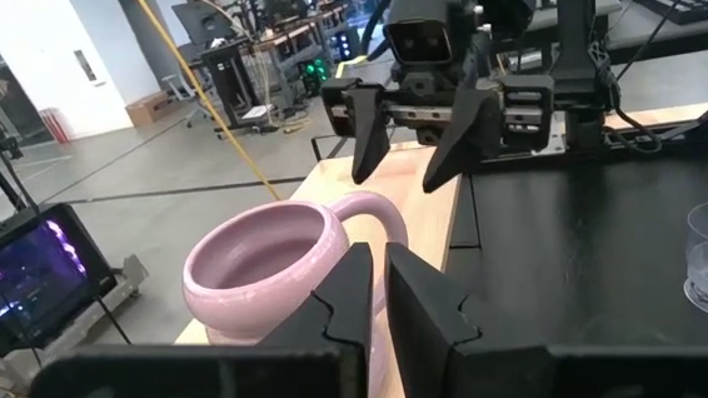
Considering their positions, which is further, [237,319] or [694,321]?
[694,321]

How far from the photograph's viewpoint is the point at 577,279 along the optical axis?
1.492ft

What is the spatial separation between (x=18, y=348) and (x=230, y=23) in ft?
12.740

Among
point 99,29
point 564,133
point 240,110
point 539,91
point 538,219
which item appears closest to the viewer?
point 539,91

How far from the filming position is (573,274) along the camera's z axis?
1.520 feet

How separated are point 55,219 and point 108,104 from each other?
4736 millimetres

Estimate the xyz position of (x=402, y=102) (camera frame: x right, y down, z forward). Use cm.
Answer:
(3.9, -8.0, 33.3)

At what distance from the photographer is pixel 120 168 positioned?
4.835 meters

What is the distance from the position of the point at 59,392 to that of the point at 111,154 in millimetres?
6142

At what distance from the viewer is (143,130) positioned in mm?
5966

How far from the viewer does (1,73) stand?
5.539m

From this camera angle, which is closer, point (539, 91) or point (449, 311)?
point (449, 311)

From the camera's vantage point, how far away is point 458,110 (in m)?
0.286

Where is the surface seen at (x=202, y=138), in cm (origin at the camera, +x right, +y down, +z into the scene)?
(-189.5, -75.7, 496.3)

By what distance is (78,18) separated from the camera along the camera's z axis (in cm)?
534.6

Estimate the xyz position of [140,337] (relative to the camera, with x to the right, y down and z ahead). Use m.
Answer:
(-1.047, 0.678, 1.949)

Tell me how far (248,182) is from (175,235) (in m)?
0.752

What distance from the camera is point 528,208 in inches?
23.33

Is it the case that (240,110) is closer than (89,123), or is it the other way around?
(240,110)

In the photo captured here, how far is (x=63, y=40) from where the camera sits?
5.504m

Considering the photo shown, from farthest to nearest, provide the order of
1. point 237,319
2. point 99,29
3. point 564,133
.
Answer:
point 99,29
point 564,133
point 237,319

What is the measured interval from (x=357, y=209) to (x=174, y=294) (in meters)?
2.256

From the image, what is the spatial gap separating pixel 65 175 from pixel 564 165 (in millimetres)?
5844
